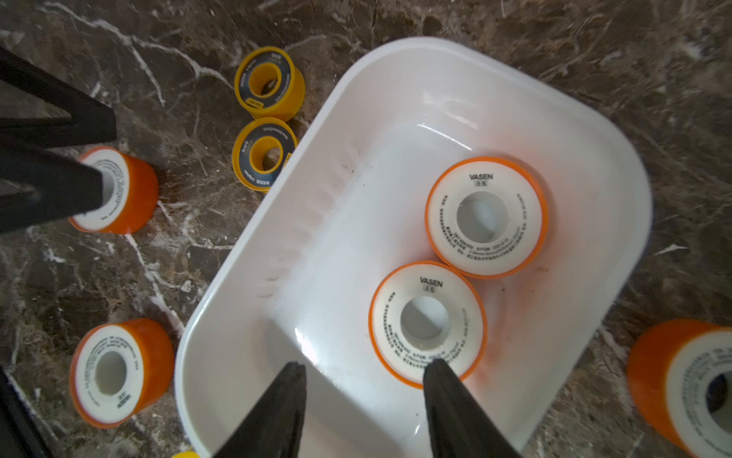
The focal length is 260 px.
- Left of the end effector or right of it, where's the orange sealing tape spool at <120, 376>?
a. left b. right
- a
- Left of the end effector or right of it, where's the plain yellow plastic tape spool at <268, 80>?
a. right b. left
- b
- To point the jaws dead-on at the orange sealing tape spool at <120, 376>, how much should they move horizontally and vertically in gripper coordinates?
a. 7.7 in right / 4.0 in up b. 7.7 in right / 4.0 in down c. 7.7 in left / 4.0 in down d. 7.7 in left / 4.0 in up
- c
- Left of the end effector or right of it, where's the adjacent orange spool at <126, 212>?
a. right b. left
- b
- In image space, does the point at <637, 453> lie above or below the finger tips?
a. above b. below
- b
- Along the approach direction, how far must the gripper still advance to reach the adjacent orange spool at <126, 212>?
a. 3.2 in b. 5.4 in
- b
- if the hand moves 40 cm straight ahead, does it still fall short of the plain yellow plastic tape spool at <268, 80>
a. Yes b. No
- b
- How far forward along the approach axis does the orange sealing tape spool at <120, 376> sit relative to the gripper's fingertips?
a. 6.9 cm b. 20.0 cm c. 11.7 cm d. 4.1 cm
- a
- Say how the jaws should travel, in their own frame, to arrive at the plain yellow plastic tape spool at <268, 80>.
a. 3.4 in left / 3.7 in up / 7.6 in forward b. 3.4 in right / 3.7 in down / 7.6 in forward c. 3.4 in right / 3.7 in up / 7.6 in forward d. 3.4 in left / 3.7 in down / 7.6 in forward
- a
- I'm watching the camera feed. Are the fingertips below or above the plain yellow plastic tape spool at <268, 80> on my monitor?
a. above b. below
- b
